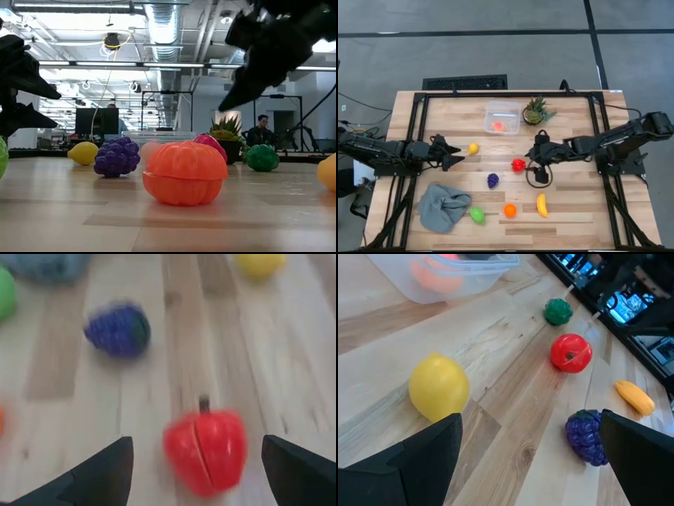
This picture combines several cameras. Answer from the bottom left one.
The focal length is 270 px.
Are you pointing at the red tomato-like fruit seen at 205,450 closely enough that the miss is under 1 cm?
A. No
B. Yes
A.
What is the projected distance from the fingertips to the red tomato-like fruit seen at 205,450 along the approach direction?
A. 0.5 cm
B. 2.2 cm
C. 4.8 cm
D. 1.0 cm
C.
